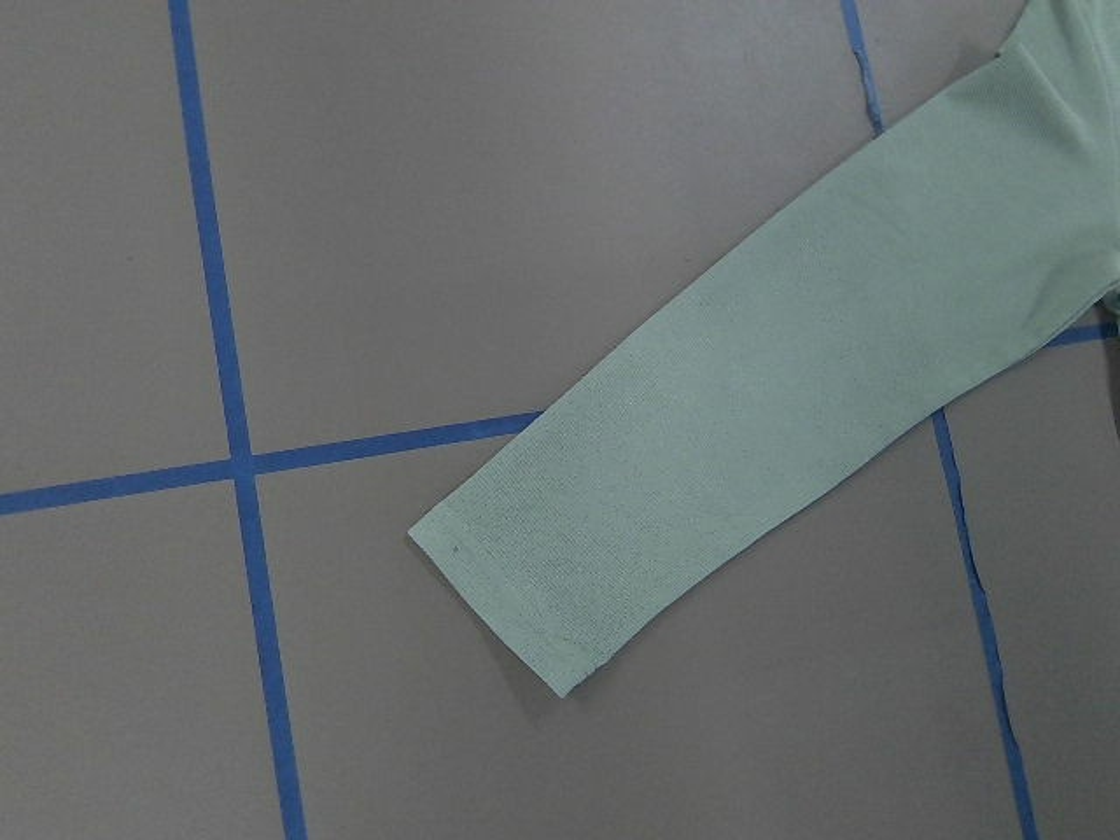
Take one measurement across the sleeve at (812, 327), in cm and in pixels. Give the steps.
Actual span ≈ 14.7 cm
Endpoints: (742, 243), (900, 433)
Span in pixels = √((900 − 742)² + (433 − 243)²) = 247 px
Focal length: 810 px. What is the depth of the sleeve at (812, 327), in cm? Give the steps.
Distance from the camera = focal length × actual span ÷ span in pixels = 810 × 14.7 ÷ 247 = 48.2 cm
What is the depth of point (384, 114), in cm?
44.6
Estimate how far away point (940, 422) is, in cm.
49.5
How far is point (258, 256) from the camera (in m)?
0.423
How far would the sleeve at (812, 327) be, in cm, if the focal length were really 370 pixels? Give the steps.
Distance from the camera = focal length × actual span ÷ span in pixels = 370 × 14.7 ÷ 247 = 22.0 cm
